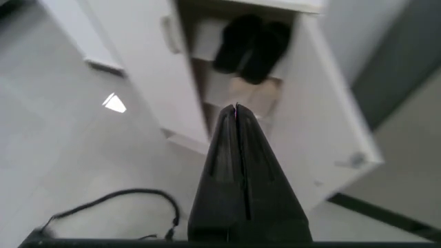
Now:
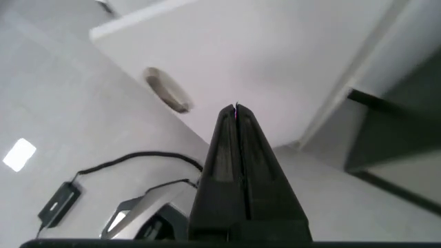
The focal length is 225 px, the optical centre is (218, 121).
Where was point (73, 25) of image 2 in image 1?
[59, 78]
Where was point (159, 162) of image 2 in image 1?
[140, 200]
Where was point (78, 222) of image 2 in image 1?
out of view
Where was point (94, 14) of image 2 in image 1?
[81, 70]
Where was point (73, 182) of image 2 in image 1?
[45, 228]
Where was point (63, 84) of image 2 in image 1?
[43, 131]
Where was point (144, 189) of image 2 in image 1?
[125, 228]
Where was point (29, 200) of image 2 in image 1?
out of view
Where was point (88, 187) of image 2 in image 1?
[62, 233]
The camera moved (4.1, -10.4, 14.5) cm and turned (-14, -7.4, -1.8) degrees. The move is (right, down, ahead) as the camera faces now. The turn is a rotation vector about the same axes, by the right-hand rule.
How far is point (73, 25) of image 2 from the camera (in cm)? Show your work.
Same point in image 1: (59, 78)
Lens distortion: small
Without the rotation = (59, 78) rotated by (14, 7.4, 1.8) degrees = (91, 18)
Disparity in x = 91 - 73 = 18 px
Pixels from centre = 91 - 218 = -127 px
Depth = (focal length * move right - pixels from centre * move ahead) / disparity = (225 * 4.1 - (-127) * 14.5) / 18 = (922.5 - (-1841.5)) / 18 = 2764 / 18 = 153.6 cm
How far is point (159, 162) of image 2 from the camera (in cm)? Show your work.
Same point in image 1: (140, 200)
Lens distortion: small
Without the rotation = (140, 200) rotated by (14, 7.4, 1.8) degrees = (173, 139)
Disparity in y = 139 - 162 = -23 px
Pixels from centre = 139 - 121 = 18 px
Depth = (focal length * move down - pixels from centre * move ahead) / disparity = (225 * (-10.4) - 18 * 14.5) / (-23) = (-2340 - 261) / (-23) = -2601 / (-23) = 113.1 cm
